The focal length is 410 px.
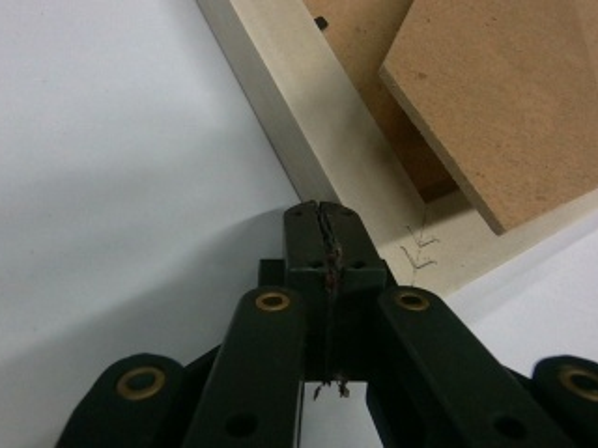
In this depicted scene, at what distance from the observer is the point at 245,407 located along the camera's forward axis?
5.0 cm

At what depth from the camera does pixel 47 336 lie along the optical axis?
0.104 m

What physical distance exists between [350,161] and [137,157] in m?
0.067

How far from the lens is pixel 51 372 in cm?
10.2

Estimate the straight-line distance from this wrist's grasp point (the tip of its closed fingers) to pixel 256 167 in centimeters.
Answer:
3.6

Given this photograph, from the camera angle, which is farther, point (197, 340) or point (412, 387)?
point (197, 340)

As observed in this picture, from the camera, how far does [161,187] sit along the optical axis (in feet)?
0.410

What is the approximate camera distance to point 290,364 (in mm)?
57

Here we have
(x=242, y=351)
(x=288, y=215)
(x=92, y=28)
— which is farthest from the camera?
(x=92, y=28)

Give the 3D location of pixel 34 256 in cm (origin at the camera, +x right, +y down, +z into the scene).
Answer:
(-7.3, 0.9, 10.8)

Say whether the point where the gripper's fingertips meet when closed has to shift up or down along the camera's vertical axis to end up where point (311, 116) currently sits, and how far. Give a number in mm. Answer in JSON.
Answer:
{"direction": "up", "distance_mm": 36}

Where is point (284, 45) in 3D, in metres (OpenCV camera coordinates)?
(-0.004, -0.050, 0.114)

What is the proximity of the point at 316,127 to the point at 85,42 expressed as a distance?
0.090m

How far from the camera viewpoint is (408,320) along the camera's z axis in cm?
6.8

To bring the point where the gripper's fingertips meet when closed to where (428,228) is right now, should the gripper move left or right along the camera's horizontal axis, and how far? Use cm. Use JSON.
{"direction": "right", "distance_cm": 3.0}

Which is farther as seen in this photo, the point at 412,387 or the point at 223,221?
the point at 223,221

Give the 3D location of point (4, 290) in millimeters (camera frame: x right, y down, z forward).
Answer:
(-78, 18, 103)

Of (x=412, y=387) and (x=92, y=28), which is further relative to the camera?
(x=92, y=28)

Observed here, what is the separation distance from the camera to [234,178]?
0.134 meters

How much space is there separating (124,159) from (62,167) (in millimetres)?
18

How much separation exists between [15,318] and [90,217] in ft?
0.107

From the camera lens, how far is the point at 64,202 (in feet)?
0.377

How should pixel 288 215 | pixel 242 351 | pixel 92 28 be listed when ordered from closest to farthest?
1. pixel 242 351
2. pixel 288 215
3. pixel 92 28

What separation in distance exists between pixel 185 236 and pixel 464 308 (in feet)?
0.324

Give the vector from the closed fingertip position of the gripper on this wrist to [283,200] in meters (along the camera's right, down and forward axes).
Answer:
(-0.009, -0.015, 0.014)

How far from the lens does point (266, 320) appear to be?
0.067 meters
